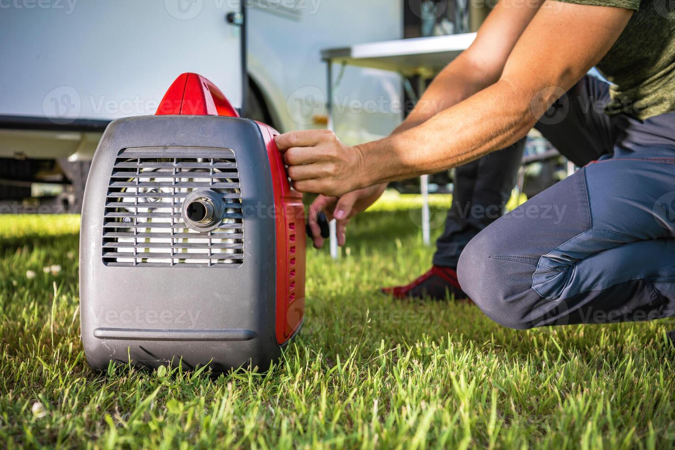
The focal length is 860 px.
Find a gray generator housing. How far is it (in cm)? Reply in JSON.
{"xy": [189, 281], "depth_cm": 132.3}
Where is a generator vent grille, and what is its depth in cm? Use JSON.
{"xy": [162, 204], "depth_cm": 132.0}
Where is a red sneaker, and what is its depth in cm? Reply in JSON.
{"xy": [430, 286], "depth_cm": 193.9}
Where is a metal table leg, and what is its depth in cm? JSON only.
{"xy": [330, 126], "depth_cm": 266.7}
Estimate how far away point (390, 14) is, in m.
3.358
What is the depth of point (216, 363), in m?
1.360
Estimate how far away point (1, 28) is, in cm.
196.9
